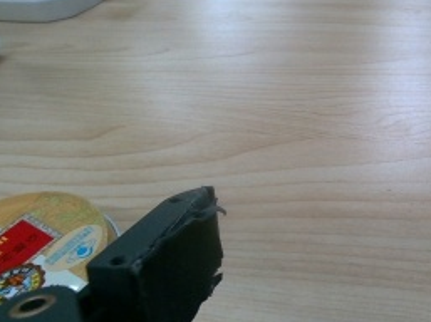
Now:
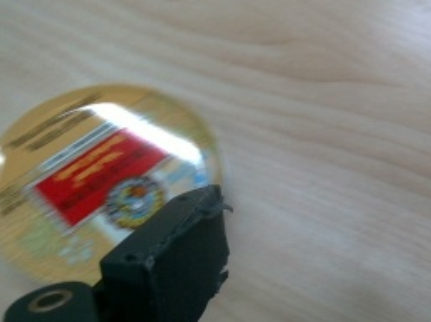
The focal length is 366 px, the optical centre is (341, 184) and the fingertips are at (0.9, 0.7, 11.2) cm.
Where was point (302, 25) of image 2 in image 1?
[208, 123]
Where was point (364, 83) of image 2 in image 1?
[270, 146]
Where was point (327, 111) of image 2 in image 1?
[236, 177]
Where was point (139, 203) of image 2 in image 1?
[13, 291]
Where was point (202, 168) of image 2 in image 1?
[86, 241]
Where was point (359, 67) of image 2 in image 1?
[264, 136]
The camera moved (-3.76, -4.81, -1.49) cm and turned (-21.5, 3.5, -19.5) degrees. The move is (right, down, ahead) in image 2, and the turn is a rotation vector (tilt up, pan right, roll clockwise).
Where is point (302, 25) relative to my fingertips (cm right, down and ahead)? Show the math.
In image 1: (208, 123)
Lens distortion: small
Without the rotation = (208, 123) rotated by (21.5, -3.5, 19.5) degrees = (216, -94)
Parallax in y = -94 - 25 = -119 px
Pixels from centre = -94 - 184 = -278 px
Depth = (focal length · move down - pixels from centre · move ahead) / parallax = (366 · (-4.81) - (-278) · (-1.49)) / (-119) = (-1760.46 - 414.22) / (-119) = -2174.68 / (-119) = 18.3 cm
Right of the camera = (x - centre x) · depth / focal length = (302 - 341) · 18.3 / 366 = -2.0 cm
Down from the camera = (y - centre y) · depth / focal length = (25 - 184) · 18.3 / 366 = -8.0 cm
From the fingertips = (right, down, depth) - fingertips = (-2.0, -8.0, 18.3) - (0.9, 0.7, 11.2) = (-2.9, -8.7, 7.1) cm
Between the fingers? no
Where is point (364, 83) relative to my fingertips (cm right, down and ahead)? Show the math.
In image 1: (270, 146)
Lens distortion: small
Without the rotation = (270, 146) rotated by (21.5, -3.5, 19.5) degrees = (281, -35)
Parallax in y = -35 - 83 = -118 px
Pixels from centre = -35 - 184 = -219 px
Depth = (focal length · move down - pixels from centre · move ahead) / parallax = (366 · (-4.81) - (-219) · (-1.49)) / (-118) = (-1760.46 - 326.31) / (-118) = -2086.77 / (-118) = 17.7 cm
Right of the camera = (x - centre x) · depth / focal length = (364 - 341) · 17.7 / 366 = 1.1 cm
Down from the camera = (y - centre y) · depth / focal length = (83 - 184) · 17.7 / 366 = -4.9 cm
From the fingertips = (right, down, depth) - fingertips = (1.1, -4.9, 17.7) - (0.9, 0.7, 11.2) = (0.2, -5.6, 6.5) cm
Between the fingers? no
